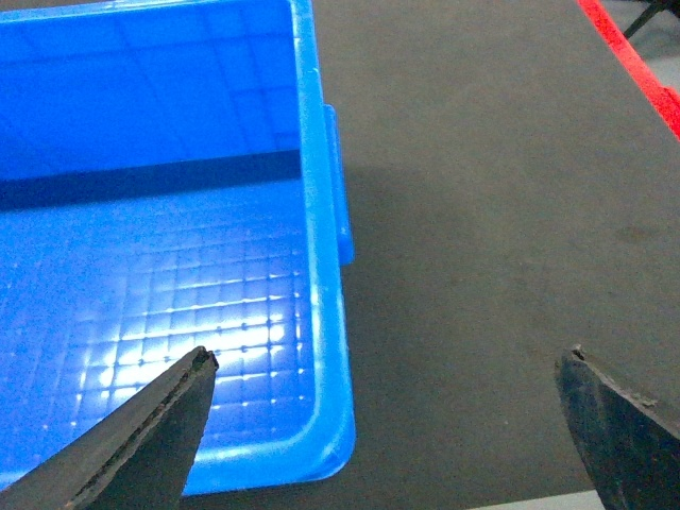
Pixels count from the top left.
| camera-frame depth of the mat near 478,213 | 415 mm |
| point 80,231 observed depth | 411 mm |
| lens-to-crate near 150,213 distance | 416 mm |
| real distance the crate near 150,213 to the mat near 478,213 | 320 mm |
